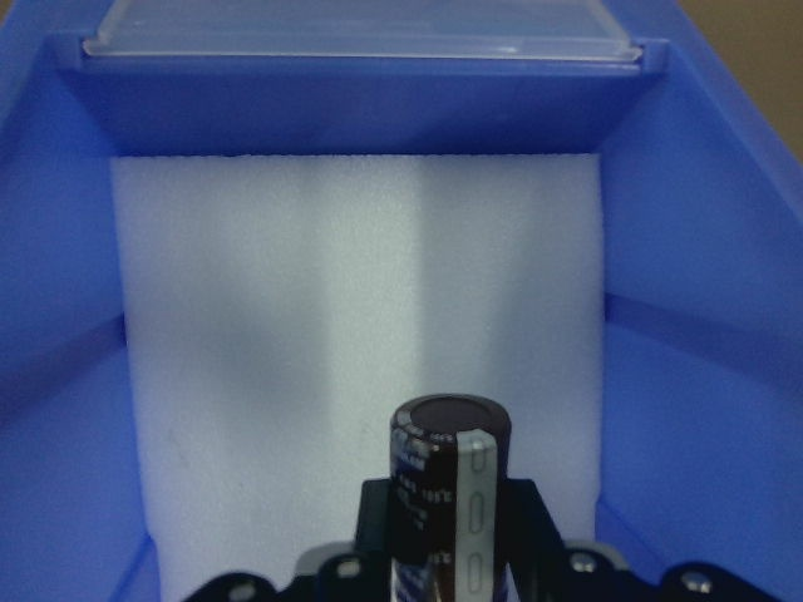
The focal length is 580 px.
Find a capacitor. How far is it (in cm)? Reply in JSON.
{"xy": [449, 439], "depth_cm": 13.2}
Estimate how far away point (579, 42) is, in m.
0.177
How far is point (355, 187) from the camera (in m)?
0.215
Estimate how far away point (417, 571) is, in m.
0.138
